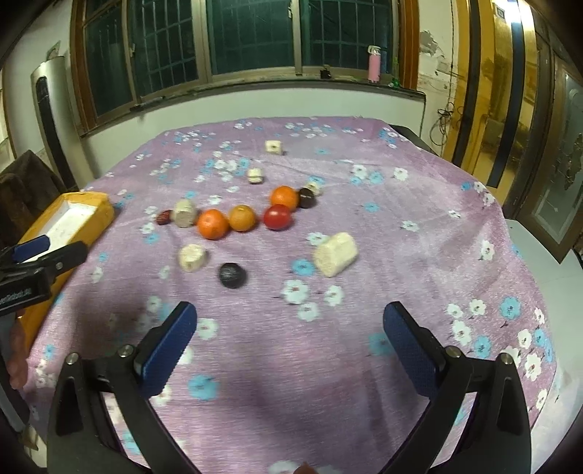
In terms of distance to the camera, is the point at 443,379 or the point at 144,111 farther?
the point at 144,111

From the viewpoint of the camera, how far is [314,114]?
1.130 metres

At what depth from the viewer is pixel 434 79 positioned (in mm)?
827

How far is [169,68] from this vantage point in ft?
3.580

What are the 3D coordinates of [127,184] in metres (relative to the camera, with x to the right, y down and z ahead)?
(-0.339, -0.119, 0.374)

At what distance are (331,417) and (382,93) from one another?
1.363 metres

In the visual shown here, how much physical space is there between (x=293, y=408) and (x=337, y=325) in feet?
0.236

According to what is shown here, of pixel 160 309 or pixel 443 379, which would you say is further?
pixel 160 309

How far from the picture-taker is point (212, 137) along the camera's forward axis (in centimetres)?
54.0

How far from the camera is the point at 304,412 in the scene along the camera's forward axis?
0.373 feet

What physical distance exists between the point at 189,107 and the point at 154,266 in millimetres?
1348

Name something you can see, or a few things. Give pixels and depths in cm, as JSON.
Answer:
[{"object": "dark plum", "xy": [232, 275], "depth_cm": 18.7}, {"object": "counter", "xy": [418, 226], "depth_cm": 23.3}, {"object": "red tomato", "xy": [276, 216], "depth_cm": 23.6}]

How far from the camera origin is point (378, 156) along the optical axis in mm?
371

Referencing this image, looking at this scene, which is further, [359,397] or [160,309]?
[160,309]

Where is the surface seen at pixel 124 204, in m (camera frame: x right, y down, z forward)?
(-0.294, -0.065, 0.320)

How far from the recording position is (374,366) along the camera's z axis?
0.134 metres

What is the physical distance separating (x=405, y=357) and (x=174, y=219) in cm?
26.4

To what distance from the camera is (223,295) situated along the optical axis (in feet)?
0.620
